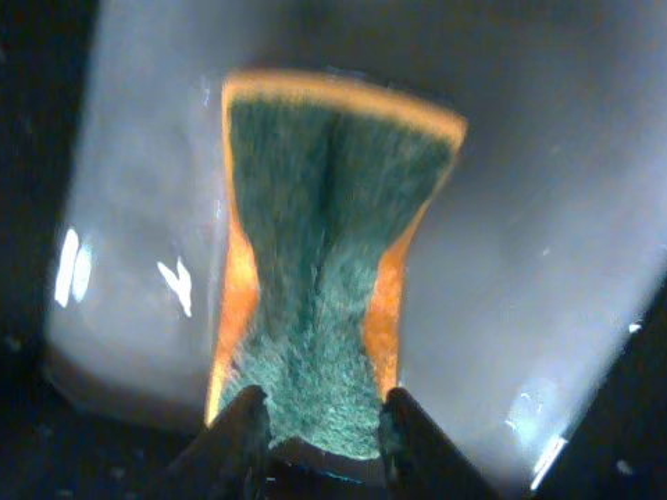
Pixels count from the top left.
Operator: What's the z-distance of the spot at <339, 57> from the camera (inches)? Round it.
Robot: Approx. 4 inches.
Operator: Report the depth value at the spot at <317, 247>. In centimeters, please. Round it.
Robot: Approx. 12 centimeters.
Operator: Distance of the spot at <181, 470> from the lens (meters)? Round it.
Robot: Approx. 0.06 meters.
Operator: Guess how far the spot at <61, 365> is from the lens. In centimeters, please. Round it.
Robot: Approx. 14 centimeters.
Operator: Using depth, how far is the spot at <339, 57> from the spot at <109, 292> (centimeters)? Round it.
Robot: Approx. 9 centimeters.
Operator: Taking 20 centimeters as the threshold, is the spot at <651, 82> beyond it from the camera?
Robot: No.
